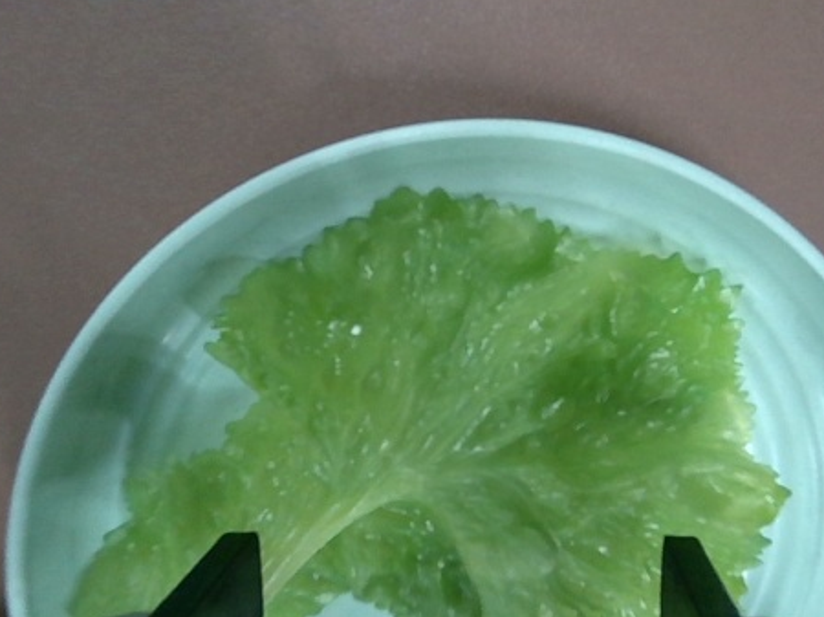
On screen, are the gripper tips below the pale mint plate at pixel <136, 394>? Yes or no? yes
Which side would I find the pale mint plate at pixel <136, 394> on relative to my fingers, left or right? left
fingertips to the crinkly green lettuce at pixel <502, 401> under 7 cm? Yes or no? yes
